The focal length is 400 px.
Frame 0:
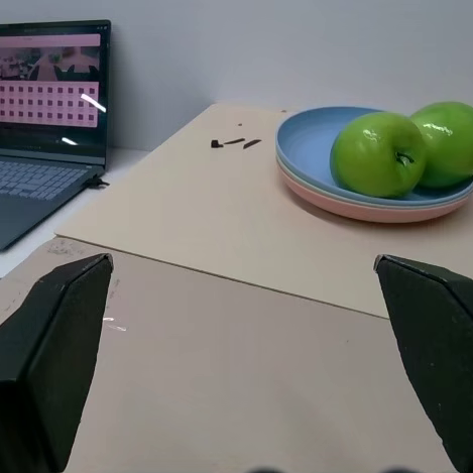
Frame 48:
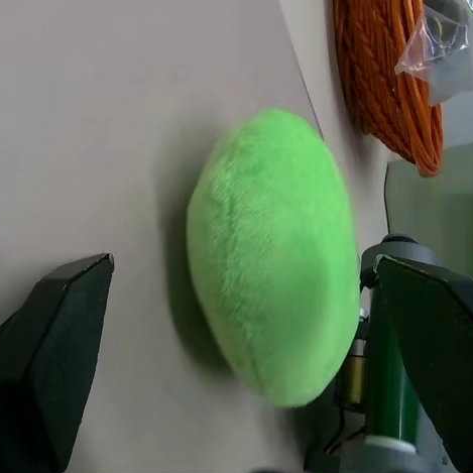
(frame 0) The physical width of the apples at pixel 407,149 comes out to 0.075 metres.
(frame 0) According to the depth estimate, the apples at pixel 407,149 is 0.314 metres from the camera.
